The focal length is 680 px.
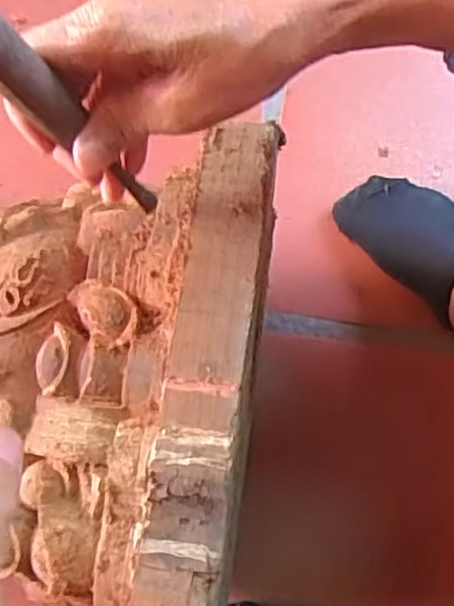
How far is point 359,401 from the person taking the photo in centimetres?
58.2

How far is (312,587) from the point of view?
53.2 centimetres

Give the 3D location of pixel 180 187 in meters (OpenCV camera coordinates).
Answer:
(-0.028, -0.068, 0.404)

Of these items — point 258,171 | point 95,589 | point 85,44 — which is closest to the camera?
point 85,44

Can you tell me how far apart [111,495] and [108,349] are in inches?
3.09

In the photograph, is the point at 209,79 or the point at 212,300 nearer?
the point at 209,79

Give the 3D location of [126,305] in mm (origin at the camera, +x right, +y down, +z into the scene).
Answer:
(-56, 1, 380)

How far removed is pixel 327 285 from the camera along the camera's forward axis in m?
0.611

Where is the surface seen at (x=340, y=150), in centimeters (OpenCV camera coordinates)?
(10.3, -13.7, 62.9)

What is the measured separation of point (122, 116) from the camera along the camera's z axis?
0.949ft

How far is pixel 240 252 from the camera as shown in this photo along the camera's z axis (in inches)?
14.72

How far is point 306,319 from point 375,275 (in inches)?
2.99

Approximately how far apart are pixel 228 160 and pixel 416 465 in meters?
0.325

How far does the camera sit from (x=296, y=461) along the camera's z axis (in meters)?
0.569

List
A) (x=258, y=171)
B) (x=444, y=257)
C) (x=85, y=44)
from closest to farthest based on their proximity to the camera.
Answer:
(x=85, y=44) → (x=258, y=171) → (x=444, y=257)

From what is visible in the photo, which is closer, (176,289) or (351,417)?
(176,289)

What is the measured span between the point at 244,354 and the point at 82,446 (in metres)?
0.098

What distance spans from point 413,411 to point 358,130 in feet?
0.838

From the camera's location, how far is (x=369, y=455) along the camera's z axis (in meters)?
0.574

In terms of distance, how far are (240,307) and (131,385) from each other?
0.237 ft

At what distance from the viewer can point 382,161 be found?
2.053ft

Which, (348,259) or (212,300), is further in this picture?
(348,259)

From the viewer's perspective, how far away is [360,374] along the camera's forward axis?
0.585 m
